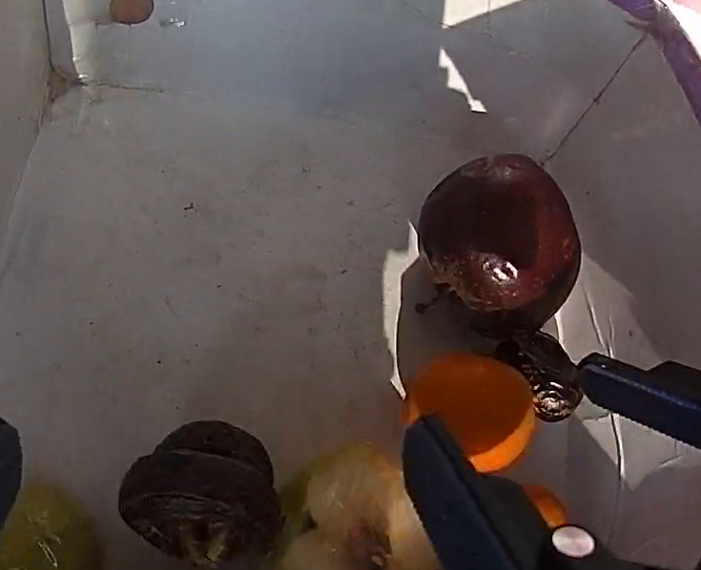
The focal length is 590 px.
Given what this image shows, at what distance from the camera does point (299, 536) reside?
0.508 feet

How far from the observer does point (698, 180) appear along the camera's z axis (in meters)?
0.183

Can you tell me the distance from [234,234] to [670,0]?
454mm

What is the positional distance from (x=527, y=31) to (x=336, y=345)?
0.149 meters

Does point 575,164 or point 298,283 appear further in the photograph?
point 575,164

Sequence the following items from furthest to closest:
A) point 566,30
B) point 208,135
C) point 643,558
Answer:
point 208,135 → point 566,30 → point 643,558

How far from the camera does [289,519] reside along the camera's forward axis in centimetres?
15.8

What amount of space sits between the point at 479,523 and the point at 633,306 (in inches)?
6.24

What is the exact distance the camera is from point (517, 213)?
0.193 metres

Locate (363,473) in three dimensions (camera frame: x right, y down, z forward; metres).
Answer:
(0.006, 0.056, 0.169)

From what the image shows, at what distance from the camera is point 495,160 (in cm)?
20.6

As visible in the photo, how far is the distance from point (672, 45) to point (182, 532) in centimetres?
23.8

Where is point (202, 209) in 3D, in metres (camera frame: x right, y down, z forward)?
(-0.059, -0.030, 0.228)

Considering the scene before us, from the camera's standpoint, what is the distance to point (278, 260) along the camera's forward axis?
0.753ft

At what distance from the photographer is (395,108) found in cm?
26.0

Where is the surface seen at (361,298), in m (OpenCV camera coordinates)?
(0.005, 0.005, 0.233)

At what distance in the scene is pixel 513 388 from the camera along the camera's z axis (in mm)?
191

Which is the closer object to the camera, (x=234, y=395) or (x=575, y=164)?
(x=234, y=395)

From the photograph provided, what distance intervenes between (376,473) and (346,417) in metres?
0.043

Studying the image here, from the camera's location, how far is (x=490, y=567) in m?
0.084

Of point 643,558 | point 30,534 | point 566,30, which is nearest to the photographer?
point 30,534

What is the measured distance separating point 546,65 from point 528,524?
20.1 cm

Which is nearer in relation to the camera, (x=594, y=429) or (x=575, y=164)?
(x=594, y=429)
